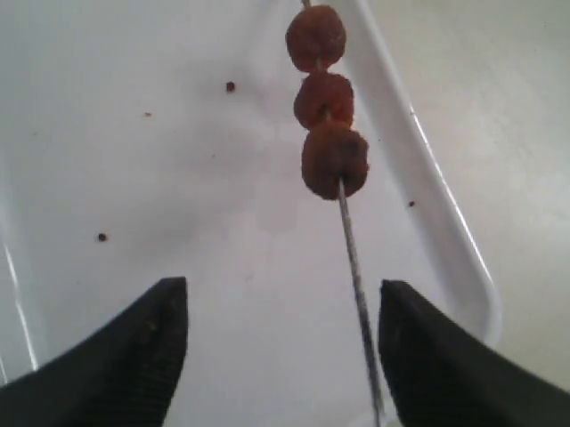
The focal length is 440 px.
From the lens, the spot at pixel (458,394) is about 7.4 centimeters away.
The spot at pixel (297,233) lies at roughly 19.1 centimeters from the camera.
Checking the spot at pixel (284,245) against the spot at pixel (520,244), the one with less depth is the spot at pixel (284,245).
The straight-line distance between the spot at pixel (46,116) and the spot at pixel (124,28) is 5.2 centimeters.
